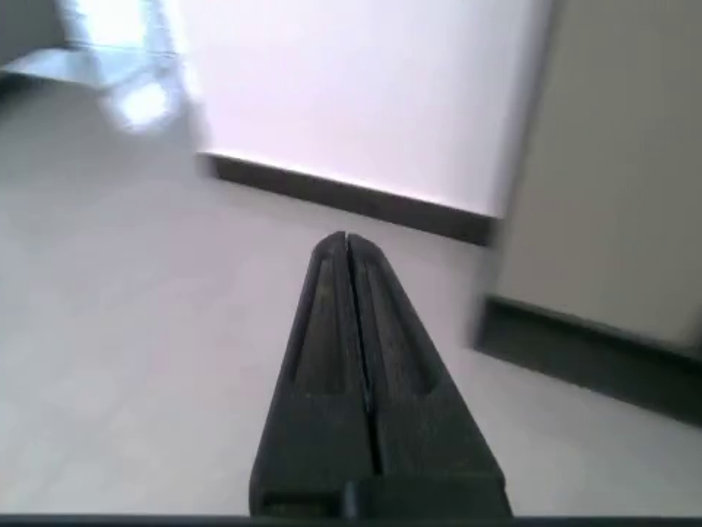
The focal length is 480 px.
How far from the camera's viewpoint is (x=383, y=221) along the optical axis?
2.456 feet

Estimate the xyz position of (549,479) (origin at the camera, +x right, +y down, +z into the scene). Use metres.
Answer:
(0.198, 0.217, 0.494)

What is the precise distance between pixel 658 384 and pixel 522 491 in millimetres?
192

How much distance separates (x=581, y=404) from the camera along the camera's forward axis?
1.773 ft

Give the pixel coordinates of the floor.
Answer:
[60, 337]

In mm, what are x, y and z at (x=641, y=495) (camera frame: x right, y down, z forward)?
(278, 224, 480)

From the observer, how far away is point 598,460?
50.3cm

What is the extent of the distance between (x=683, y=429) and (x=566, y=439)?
0.117m

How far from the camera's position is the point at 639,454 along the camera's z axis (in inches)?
19.84

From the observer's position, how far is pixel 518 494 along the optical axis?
0.485 metres

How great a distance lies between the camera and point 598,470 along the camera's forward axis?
0.497 metres

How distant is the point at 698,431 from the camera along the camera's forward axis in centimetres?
51.6

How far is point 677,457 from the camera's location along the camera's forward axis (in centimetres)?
50.1
